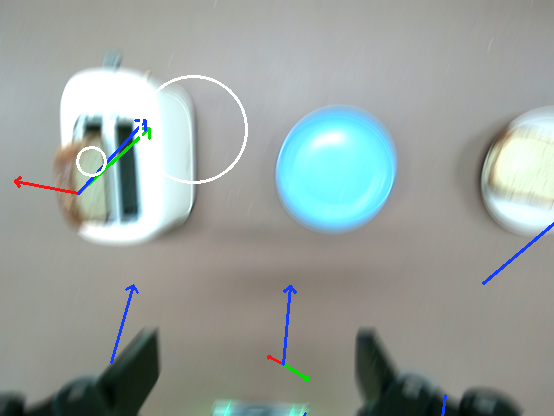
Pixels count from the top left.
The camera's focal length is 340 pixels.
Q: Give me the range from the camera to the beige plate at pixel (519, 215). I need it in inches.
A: 22.9 inches.
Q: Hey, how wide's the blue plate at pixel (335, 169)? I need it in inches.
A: 7.8 inches.
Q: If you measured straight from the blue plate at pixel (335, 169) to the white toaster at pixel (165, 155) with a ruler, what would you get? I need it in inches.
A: 11.1 inches.
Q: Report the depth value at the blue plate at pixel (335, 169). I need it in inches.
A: 23.0 inches.
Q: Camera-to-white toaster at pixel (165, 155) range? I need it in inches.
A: 18.0 inches.
